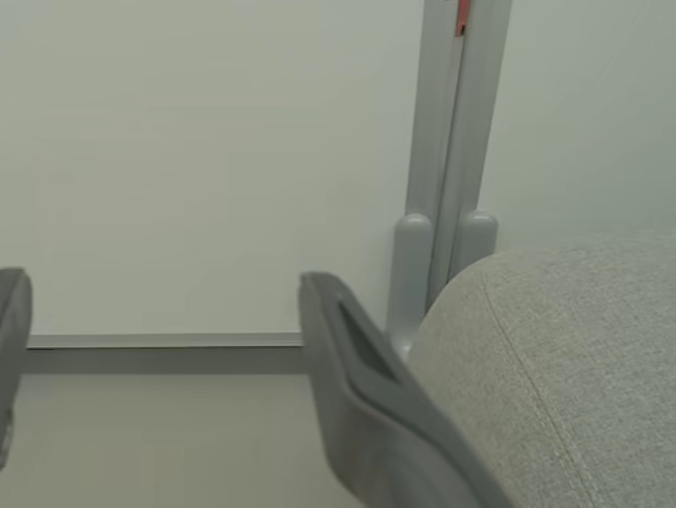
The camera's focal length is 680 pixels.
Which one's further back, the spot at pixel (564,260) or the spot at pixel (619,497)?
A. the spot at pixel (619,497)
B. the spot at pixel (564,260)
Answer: B
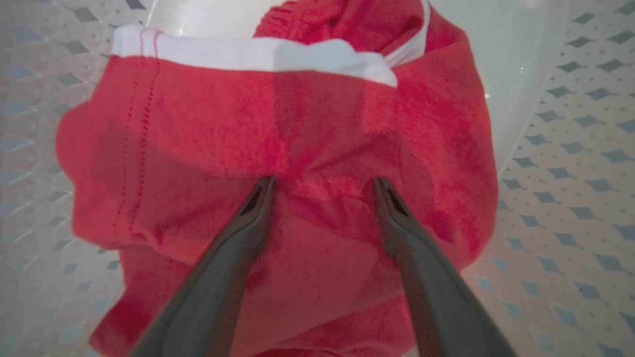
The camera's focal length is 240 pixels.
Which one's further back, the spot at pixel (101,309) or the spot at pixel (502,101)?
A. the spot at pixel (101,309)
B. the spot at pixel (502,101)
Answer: B
